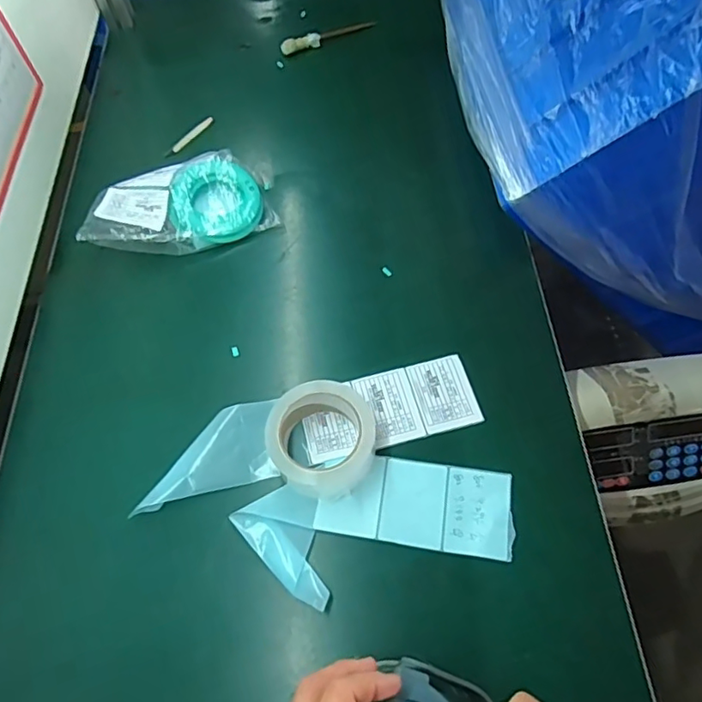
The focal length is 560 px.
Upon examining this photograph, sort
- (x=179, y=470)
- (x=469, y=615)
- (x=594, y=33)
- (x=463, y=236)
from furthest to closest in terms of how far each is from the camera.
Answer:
(x=463, y=236)
(x=594, y=33)
(x=179, y=470)
(x=469, y=615)

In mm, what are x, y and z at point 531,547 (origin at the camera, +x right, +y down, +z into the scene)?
(167, 182, 513)

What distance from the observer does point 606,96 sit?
566 mm

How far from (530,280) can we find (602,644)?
377 millimetres

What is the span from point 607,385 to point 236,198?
492 mm

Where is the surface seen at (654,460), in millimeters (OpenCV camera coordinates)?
(335, 121, 615)

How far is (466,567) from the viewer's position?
508mm

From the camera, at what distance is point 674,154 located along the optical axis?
1.845 ft

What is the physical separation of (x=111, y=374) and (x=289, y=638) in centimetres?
34.0

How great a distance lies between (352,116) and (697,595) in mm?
1118

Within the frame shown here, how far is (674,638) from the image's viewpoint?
1107mm

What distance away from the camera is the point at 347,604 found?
0.498m

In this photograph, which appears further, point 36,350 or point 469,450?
point 36,350

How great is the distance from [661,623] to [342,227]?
1039mm

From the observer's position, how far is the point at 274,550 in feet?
1.687

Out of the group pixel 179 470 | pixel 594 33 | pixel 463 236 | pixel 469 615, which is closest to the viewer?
pixel 469 615

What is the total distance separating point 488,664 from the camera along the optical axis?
1.558ft

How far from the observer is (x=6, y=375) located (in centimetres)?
58.9

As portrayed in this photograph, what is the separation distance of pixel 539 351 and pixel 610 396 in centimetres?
8.9

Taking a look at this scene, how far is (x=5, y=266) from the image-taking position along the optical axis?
603mm

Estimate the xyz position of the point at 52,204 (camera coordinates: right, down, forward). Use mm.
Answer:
(-379, -186, 707)

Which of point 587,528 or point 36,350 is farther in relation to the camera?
point 36,350
